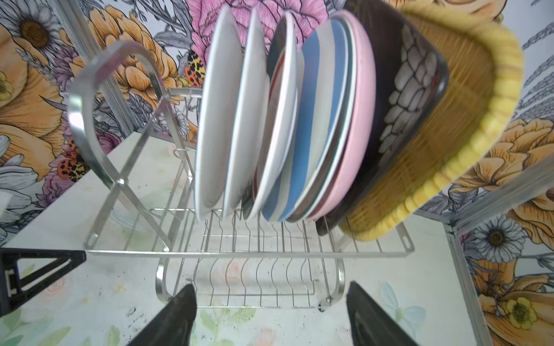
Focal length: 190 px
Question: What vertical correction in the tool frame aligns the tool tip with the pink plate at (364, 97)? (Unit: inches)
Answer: up: 3.0 in

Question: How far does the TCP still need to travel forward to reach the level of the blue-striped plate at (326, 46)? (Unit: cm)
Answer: 11.7 cm

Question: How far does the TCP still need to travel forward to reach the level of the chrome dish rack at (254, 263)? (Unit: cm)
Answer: 28.2 cm

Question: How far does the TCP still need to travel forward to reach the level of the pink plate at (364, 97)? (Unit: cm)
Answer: 7.1 cm

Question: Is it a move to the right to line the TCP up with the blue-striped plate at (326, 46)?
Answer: yes

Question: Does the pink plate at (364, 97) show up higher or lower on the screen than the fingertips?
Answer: higher

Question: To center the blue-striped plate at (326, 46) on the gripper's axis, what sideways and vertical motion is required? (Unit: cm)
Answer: right: 4.1 cm and up: 10.8 cm

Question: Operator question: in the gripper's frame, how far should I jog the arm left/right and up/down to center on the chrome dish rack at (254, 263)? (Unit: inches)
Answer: left: 1.8 in and down: 11.7 in

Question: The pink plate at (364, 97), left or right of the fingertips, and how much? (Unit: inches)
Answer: right: 2.3 in

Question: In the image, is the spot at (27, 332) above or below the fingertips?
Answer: below

